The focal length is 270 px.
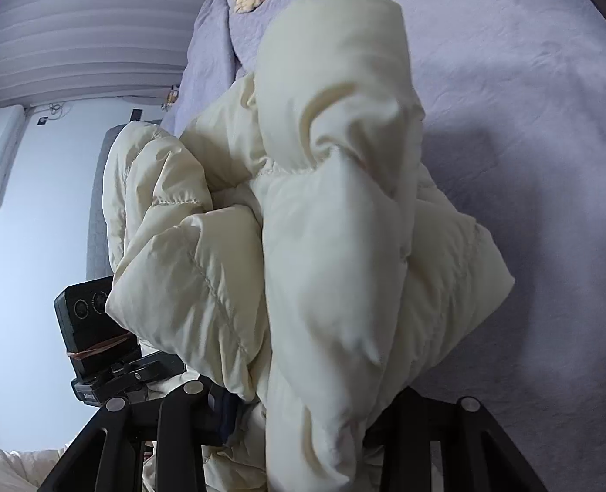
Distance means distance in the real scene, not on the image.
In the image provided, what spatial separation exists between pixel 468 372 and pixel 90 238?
177.8 cm

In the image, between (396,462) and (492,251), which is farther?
(492,251)

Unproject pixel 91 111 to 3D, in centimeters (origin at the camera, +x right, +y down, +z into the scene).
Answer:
(-179.3, -122.9, 155.0)

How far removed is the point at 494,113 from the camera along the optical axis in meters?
0.082

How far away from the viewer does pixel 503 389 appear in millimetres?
78

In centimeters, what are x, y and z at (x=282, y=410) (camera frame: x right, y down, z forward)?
(-0.5, 4.1, 5.8)

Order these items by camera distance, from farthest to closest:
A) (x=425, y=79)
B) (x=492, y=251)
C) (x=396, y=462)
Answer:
(x=425, y=79) > (x=492, y=251) > (x=396, y=462)

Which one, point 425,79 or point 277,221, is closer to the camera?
point 277,221

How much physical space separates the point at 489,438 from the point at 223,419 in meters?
0.082

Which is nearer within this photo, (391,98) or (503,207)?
(391,98)

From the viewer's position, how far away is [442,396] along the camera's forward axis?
0.346ft

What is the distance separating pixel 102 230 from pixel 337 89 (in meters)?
1.737

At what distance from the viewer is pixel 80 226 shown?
1412 millimetres

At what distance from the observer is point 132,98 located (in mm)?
1797

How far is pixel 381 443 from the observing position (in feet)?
0.201

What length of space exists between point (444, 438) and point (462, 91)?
0.463ft

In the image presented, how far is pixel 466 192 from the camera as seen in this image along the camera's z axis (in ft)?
0.328

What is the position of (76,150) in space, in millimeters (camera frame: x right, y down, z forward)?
(-1778, -821, 1453)

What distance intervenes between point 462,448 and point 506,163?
0.338ft

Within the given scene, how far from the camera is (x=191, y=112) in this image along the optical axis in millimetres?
580

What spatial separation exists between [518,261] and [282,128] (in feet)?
0.327

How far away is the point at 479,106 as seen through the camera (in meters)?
0.088

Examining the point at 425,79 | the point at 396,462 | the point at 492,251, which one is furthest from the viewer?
the point at 425,79
